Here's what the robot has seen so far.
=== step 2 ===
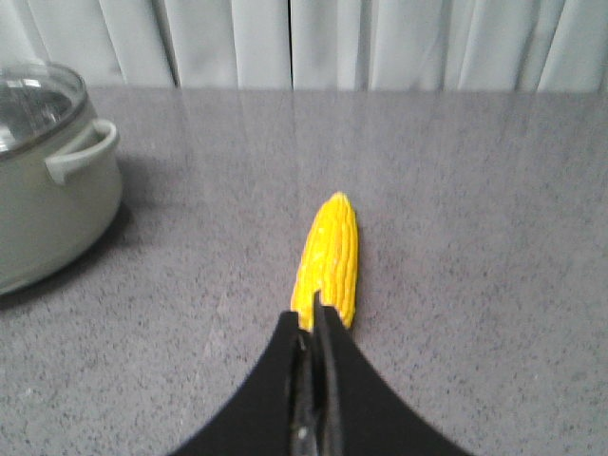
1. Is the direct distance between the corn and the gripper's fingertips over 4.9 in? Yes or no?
yes
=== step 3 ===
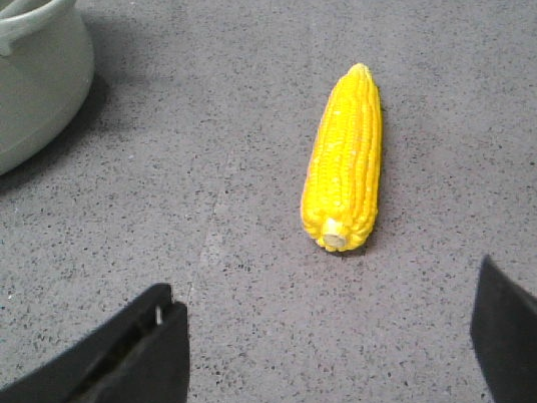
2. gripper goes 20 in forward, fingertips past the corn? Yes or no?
yes
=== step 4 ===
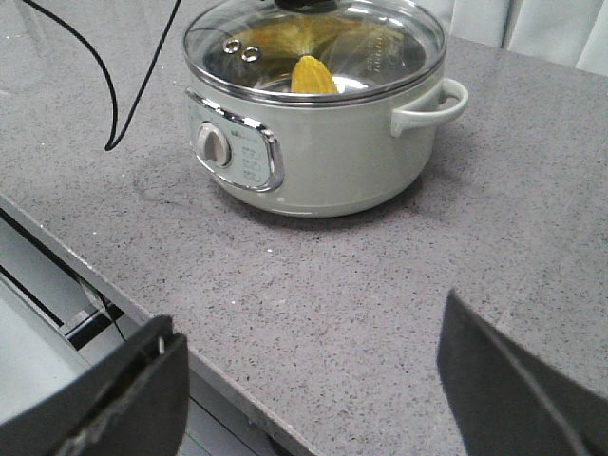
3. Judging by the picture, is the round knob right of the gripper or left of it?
left
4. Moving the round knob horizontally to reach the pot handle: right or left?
right
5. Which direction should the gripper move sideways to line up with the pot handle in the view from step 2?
left
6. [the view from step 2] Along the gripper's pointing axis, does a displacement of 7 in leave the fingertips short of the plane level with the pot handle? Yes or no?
yes
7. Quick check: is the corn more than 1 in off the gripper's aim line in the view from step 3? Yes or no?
yes
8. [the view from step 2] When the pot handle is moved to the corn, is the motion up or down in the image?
down
